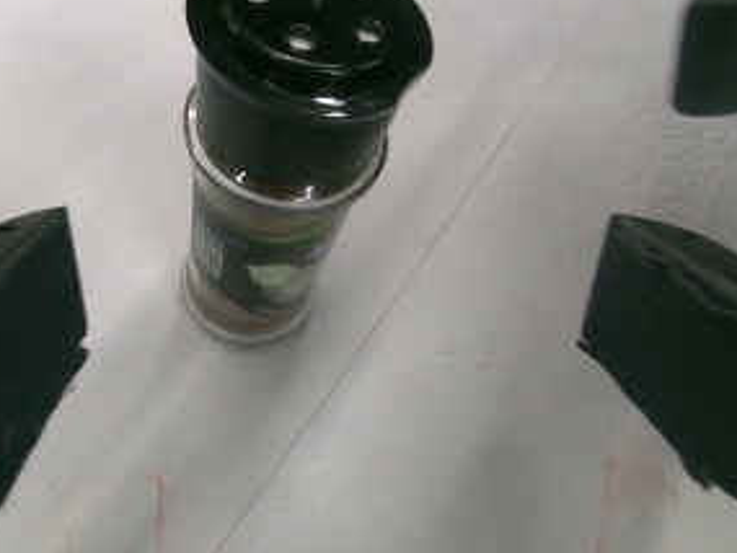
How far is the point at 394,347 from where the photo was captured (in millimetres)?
185

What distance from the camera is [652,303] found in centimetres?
8.5

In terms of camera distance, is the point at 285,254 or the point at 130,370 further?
the point at 130,370

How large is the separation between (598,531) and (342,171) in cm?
14.1

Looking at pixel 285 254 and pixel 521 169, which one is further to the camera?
pixel 521 169

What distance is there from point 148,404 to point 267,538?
50 mm

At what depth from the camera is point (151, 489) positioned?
0.14 meters

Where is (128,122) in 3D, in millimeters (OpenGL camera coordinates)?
(-88, 56, -197)

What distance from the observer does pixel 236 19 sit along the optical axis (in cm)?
8.5

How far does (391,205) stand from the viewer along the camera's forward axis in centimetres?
21.3

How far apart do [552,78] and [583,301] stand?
0.12 metres

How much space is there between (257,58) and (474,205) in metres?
0.15

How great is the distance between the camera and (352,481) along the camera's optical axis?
0.16 meters

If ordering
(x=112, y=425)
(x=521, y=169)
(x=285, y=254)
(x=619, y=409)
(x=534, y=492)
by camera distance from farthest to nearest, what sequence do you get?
(x=521, y=169) → (x=619, y=409) → (x=534, y=492) → (x=112, y=425) → (x=285, y=254)

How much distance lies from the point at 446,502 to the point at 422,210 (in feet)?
0.34

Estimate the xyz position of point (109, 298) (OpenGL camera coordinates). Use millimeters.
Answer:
(-80, -7, -165)

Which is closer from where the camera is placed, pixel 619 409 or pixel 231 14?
pixel 231 14

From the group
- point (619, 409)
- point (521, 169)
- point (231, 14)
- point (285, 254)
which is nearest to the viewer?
point (231, 14)

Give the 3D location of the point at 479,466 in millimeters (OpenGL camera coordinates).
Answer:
(33, -58, -175)

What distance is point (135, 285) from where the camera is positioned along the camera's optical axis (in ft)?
0.56

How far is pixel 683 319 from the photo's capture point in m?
0.08

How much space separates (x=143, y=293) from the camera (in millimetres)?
169
